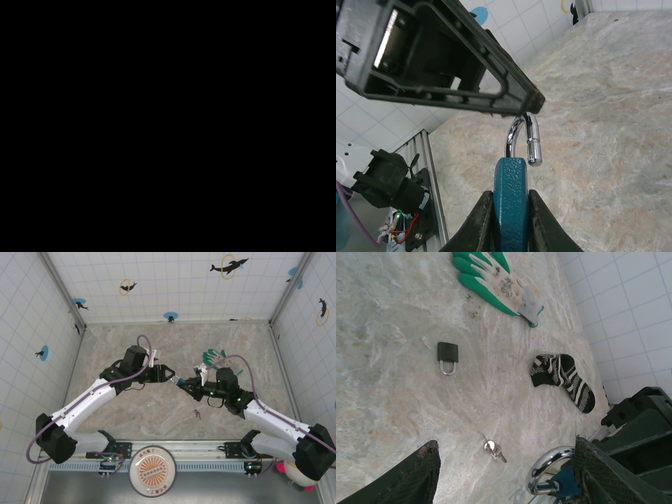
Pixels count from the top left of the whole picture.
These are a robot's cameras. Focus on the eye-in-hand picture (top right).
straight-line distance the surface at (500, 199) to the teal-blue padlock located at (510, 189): 0.2 inches.
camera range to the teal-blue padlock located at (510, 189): 3.1 inches.
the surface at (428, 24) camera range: 3.9 inches.
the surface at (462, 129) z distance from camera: 23.3 inches.
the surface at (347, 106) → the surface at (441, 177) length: 14.5 inches.
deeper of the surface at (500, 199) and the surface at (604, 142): The surface at (604, 142).
